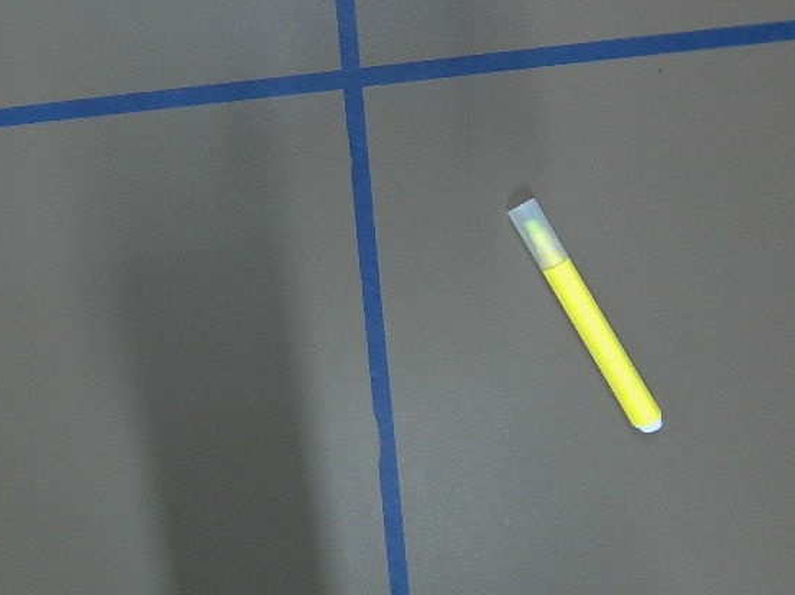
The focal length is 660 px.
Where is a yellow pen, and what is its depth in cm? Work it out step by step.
Location: (640, 407)
Edges: (520, 205), (654, 430)
Size in pixels = sqrt((654 - 520)^2 + (430 - 205)^2) = 262 px
Real size: about 13.4 cm
Distance from the camera = focal length * real size / size in pixels = 660 * 13.4 / 262 = 33.8 cm
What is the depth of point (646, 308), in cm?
35.0
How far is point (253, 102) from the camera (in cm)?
35.8
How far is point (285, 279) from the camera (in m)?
0.360
